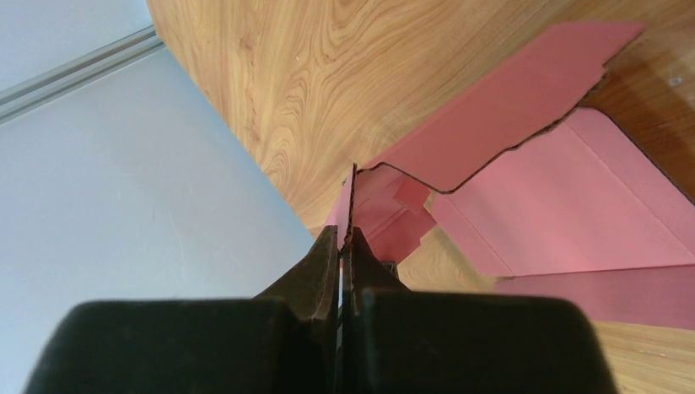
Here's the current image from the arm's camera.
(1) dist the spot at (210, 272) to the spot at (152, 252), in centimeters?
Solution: I'd say 10.1 cm.
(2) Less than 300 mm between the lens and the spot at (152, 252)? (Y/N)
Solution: N
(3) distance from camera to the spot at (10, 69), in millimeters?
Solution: 531 mm.
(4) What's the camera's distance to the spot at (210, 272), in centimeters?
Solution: It's roughly 62.2 cm from the lens.
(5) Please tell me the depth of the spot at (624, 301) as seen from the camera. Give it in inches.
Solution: Roughly 6.3 in from the viewpoint.
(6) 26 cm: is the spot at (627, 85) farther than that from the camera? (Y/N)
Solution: N
